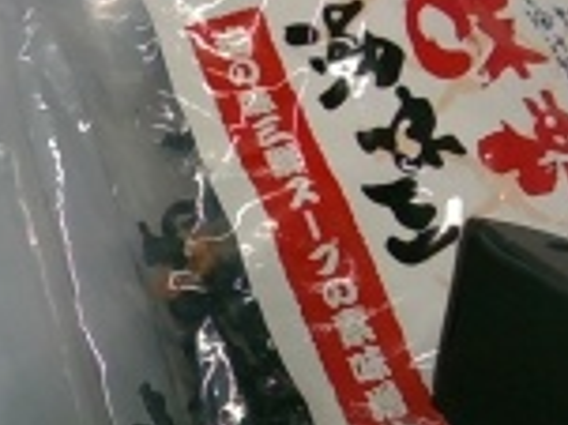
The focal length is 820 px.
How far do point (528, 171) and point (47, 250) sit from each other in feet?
0.271

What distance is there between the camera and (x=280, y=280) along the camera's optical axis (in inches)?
4.93

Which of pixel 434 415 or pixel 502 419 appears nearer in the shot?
pixel 502 419

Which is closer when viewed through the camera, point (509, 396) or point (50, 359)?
point (509, 396)

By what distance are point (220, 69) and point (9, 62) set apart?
38 mm

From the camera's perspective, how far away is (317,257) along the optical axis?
12.9cm

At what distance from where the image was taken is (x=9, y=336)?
123 millimetres

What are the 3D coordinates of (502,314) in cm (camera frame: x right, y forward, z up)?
(2.3, 9.8, -1.2)

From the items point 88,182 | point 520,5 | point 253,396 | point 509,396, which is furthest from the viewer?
point 520,5

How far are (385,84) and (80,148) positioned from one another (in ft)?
0.173

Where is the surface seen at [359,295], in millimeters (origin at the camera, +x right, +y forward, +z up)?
(11, 128, -13)

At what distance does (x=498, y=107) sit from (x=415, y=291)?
0.139 ft

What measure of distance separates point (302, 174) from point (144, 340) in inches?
1.45

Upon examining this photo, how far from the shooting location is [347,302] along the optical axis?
12.7cm

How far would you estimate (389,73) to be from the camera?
150 mm

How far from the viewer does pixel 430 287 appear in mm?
133

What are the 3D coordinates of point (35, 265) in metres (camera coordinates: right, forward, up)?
(-0.040, 0.130, -0.008)

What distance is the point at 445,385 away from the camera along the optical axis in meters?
0.108

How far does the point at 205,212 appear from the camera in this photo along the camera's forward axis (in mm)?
127

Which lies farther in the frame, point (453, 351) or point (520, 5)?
point (520, 5)

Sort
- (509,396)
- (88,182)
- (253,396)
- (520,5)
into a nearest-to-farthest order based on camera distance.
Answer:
(509,396), (253,396), (88,182), (520,5)

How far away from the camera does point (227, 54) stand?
140 mm

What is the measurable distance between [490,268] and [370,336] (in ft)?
0.100
